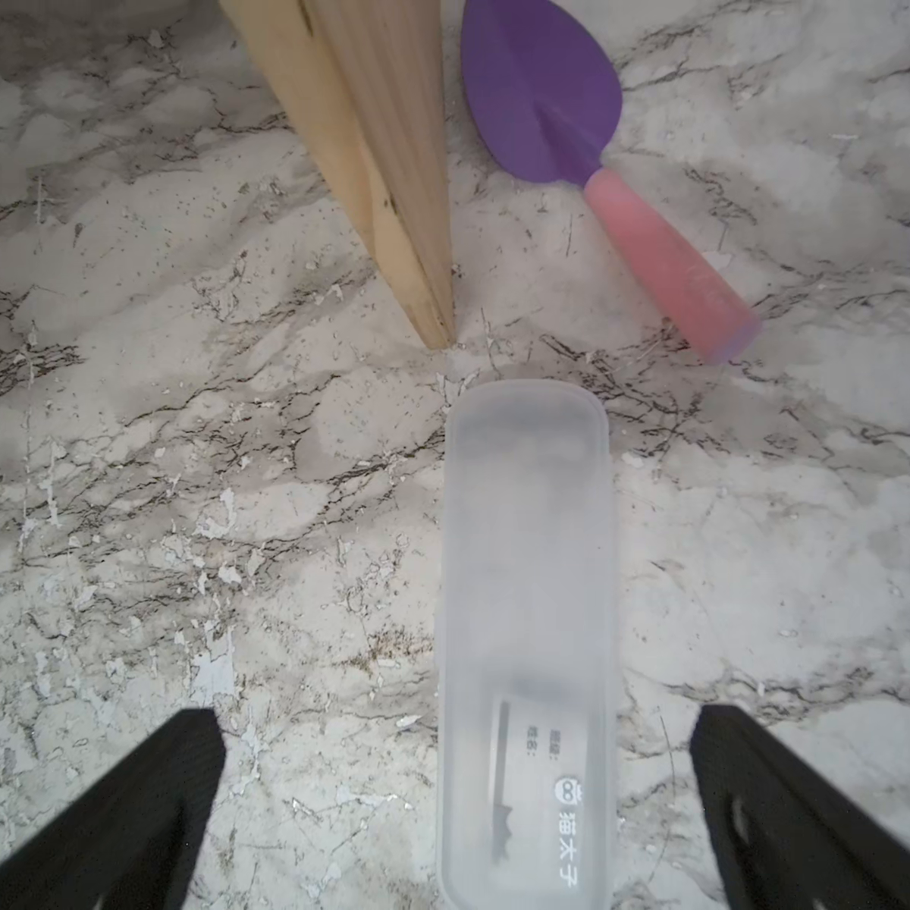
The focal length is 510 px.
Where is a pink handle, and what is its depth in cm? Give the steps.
Location: (693, 295)
Edge pixels: (591, 177), (741, 351)
Size in the image = √((741 - 591)² + (351 - 177)²) = 230 px
Actual size ≈ 10.3 cm
Distance = focal length × actual size / size in the image = 510 × 10.3 / 230 = 22.8 cm
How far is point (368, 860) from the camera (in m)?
0.236
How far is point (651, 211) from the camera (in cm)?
22.9
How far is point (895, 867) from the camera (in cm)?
6.1
